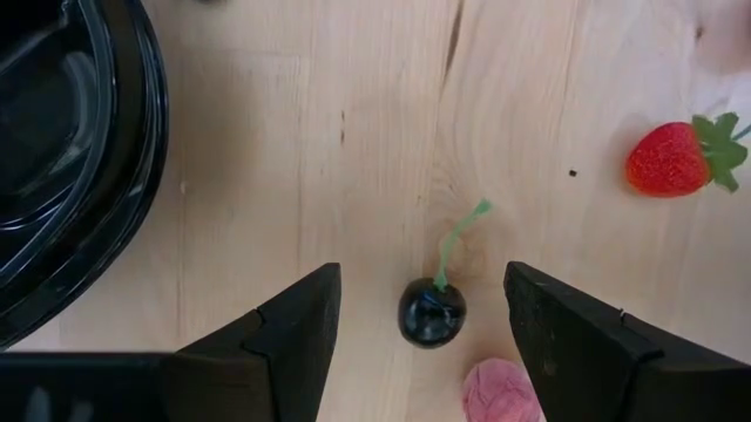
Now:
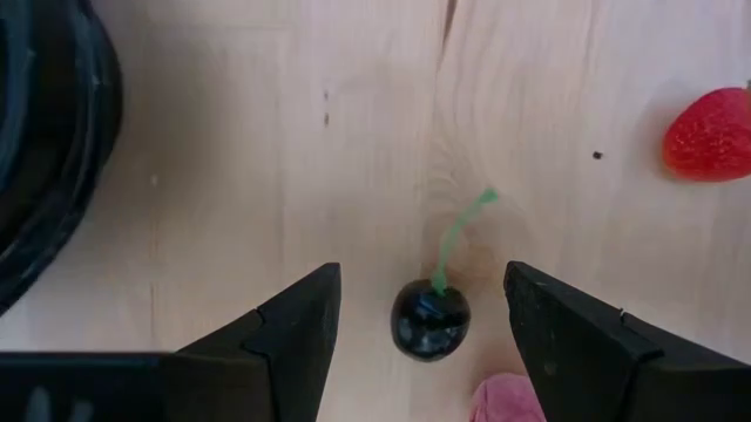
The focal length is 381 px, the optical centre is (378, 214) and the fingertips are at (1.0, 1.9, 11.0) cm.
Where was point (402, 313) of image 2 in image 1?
[408, 306]
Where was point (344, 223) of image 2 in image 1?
[356, 227]
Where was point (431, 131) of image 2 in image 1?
[433, 149]
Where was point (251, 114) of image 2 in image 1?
[274, 129]
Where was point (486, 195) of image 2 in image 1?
[481, 206]
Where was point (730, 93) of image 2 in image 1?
[678, 127]
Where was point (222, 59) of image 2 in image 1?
[247, 79]
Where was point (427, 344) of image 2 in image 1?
[429, 333]
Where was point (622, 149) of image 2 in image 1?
[593, 169]
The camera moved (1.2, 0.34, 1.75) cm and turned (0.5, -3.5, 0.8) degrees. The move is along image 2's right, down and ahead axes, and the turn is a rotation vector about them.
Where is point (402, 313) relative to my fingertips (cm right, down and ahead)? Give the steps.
Same point in image 1: (408, 306)
Lens distortion: small
With the camera's turn undone = (408, 306) rotated by (-0.5, 3.5, -0.8) degrees = (433, 310)
Shift in x = 433 - 402 = 31 px
Pixels from centre = 433 - 378 = 55 px
Depth = (focal length × move right - pixels from centre × move ahead) / shift = (381 × 1.2 - 55 × 1.75) / 31 = (457.2 - 96.25) / 31 = 360.95 / 31 = 11.6 cm
Right of the camera = (x - centre x) × depth / focal length = (402 - 378) × 11.6 / 381 = 0.7 cm
Down from the camera = (y - centre y) × depth / focal length = (313 - 214) × 11.6 / 381 = 3.0 cm
From the fingertips = (right, down, depth) - fingertips = (0.7, 3.0, 11.6) - (1.0, 1.9, 11.0) = (-0.3, 1.1, 0.6) cm
Between the fingers? maybe
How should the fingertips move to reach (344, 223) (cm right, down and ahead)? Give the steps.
Same point in image 1: (356, 227)
Lens distortion: small
With the camera's turn undone = (356, 227) rotated by (-0.5, 3.5, -0.8) degrees = (380, 230)
Shift in x = 380 - 344 = 36 px
Pixels from centre = 380 - 378 = 2 px
Depth = (focal length × move right - pixels from centre × move ahead) / shift = (381 × 1.2 - 2 × 1.75) / 36 = (457.2 - 3.5) / 36 = 453.7 / 36 = 12.6 cm
Right of the camera = (x - centre x) × depth / focal length = (344 - 378) × 12.6 / 381 = -1.1 cm
Down from the camera = (y - centre y) × depth / focal length = (223 - 214) × 12.6 / 381 = 0.3 cm
From the fingertips = (right, down, depth) - fingertips = (-1.1, 0.3, 12.6) - (1.0, 1.9, 11.0) = (-2.1, -1.6, 1.6) cm
Between the fingers? no
